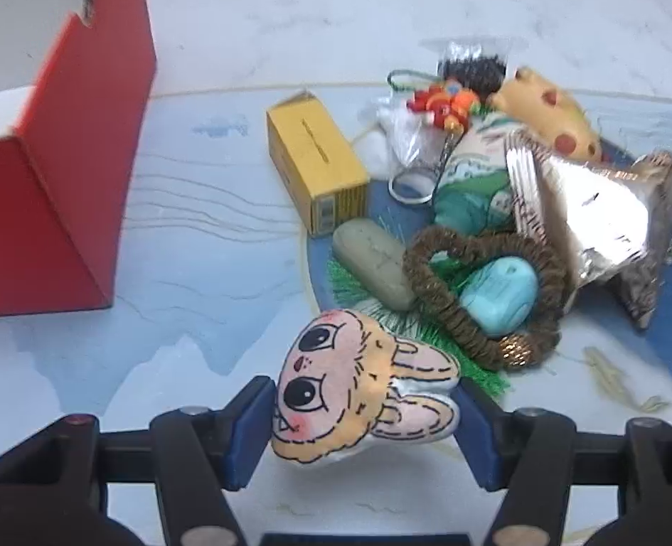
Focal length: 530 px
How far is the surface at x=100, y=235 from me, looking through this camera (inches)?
9.0 inches
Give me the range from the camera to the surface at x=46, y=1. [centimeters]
28.6 centimeters
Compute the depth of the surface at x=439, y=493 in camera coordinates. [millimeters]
190 millimeters
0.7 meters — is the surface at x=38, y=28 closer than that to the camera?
yes
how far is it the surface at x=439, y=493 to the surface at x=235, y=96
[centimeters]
26.4 centimeters
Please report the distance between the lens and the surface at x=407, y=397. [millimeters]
139 millimeters
